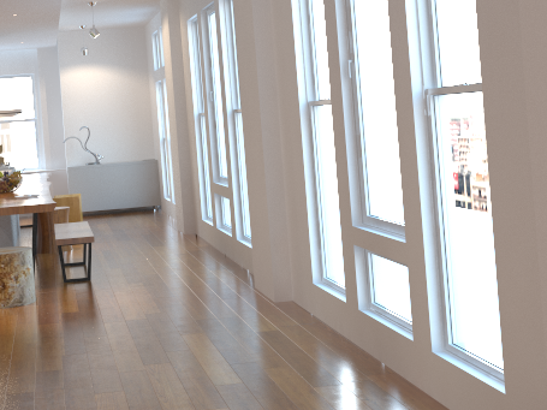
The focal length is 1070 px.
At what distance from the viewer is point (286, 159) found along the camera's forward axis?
23.5ft

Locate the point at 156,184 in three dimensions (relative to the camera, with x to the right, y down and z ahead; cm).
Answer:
(-168, -29, 1537)

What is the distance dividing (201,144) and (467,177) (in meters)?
7.11

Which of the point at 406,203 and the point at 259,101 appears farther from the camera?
the point at 259,101

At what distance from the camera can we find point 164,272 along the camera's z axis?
30.0ft

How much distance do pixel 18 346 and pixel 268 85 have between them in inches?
94.8

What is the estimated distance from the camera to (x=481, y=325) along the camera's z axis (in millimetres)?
4408

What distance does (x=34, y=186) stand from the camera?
1093cm

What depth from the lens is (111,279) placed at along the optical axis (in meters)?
8.90

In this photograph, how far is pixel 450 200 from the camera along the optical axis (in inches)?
181

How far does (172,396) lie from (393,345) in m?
1.09

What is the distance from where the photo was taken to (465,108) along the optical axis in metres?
4.32

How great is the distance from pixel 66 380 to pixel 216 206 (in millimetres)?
5050

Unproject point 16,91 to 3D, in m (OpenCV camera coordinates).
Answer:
(-3.92, -1.71, 15.90)

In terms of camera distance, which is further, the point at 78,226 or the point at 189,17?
the point at 189,17

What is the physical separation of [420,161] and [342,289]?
1797 millimetres

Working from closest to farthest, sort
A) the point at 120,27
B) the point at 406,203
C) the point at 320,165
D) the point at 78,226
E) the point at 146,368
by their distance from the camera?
the point at 406,203
the point at 146,368
the point at 320,165
the point at 78,226
the point at 120,27

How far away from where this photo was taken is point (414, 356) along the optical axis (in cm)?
501

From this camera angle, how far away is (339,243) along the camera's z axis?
6372 millimetres

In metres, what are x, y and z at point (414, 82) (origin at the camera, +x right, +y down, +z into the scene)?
(0.61, -0.53, 4.67)

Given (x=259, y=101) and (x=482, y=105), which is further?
(x=259, y=101)

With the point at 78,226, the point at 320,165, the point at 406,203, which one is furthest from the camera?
the point at 78,226

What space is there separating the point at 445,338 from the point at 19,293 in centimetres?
402
